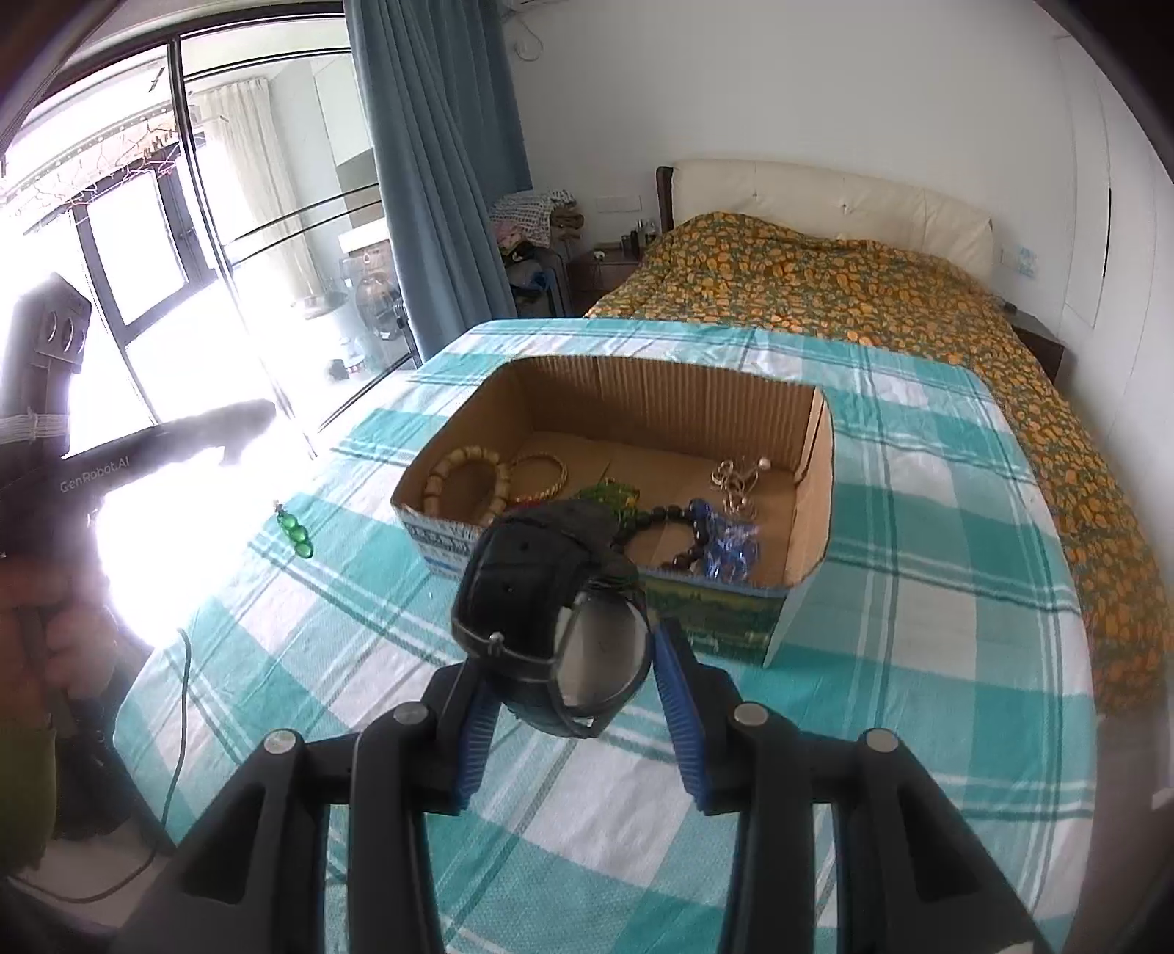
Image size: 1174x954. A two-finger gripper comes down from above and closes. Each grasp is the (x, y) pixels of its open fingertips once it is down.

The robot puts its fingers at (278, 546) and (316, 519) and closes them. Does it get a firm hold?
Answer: Yes

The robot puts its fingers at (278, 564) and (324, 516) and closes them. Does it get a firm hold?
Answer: Yes

